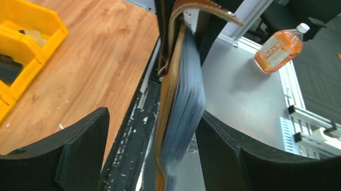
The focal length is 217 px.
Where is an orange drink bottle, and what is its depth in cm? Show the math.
Pixel: (279, 49)
Opposite edges: (272, 34), (293, 58)
Size in pixels = √((293 − 272)² + (58 − 34)²) = 32 px
Real size ≈ 10.9 cm
Depth = focal length × real size / size in pixels = 217 × 10.9 / 32 = 73.9 cm
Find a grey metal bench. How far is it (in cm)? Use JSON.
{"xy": [243, 94], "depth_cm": 72.1}
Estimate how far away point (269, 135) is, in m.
0.65
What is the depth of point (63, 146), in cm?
8.2
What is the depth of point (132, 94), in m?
0.58
